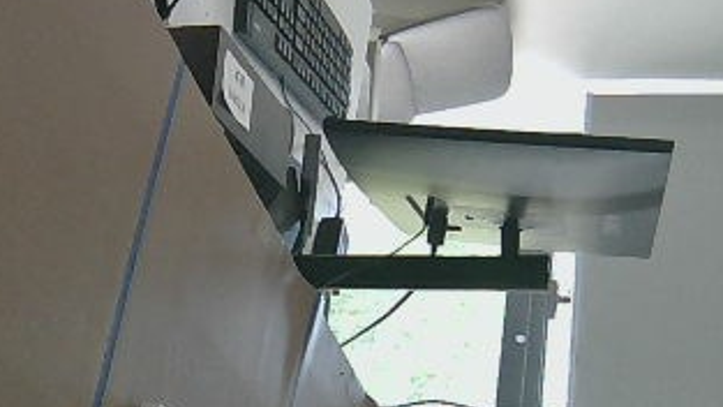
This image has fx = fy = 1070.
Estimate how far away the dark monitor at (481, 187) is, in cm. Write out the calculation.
True size ~ 31.6 cm
Edges: (351, 179), (662, 199)
Apparent size = sqrt((662 - 351)**2 + (199 - 179)**2) = 312 px
Distance = focal length * true size / apparent size = 1070 * 31.6 / 312 = 108.4 cm
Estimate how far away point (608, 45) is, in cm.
261.2
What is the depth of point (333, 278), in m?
1.260
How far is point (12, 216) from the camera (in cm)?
57.9
